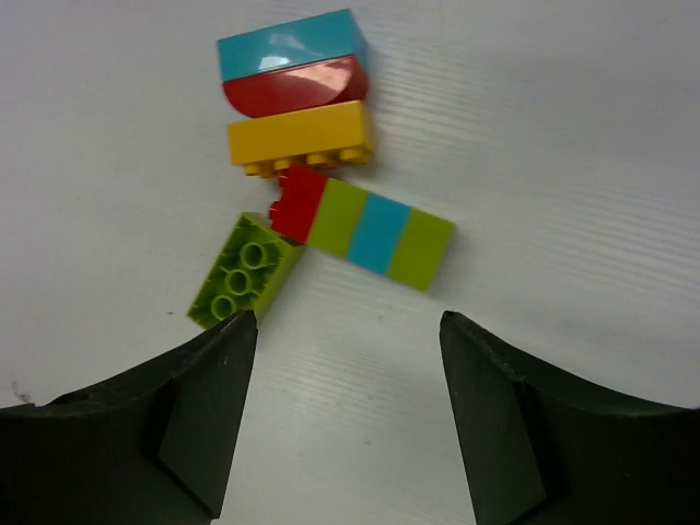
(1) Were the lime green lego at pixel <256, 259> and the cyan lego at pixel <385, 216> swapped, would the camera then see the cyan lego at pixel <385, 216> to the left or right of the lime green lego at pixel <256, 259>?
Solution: left
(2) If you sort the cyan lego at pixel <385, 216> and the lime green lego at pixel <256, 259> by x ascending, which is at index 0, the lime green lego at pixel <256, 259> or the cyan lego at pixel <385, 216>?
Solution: the lime green lego
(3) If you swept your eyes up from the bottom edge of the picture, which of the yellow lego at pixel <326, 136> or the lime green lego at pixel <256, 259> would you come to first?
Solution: the lime green lego
